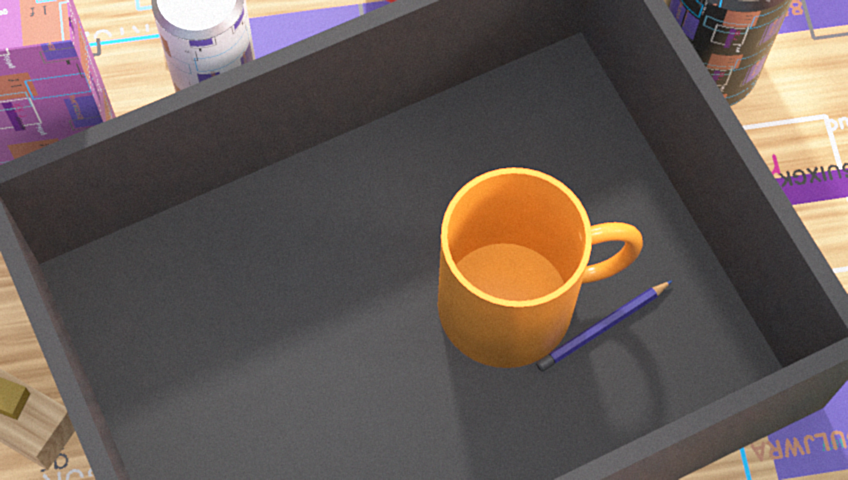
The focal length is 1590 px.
Q: How far away from the viewer does the pencil near <600, 327> sit? Reply in plain English.
A: Along the camera's viewing axis, the pencil near <600, 327> is 96.0 cm out.
Q: How distant is the pencil near <600, 327> from pixel <307, 33>? Reply in plain English.
A: The distance from pixel <307, 33> to the pencil near <600, 327> is 27.7 cm.
Q: Does pixel <798, 135> fall at a range of less than 200 cm from the camera? (yes/no)
A: yes
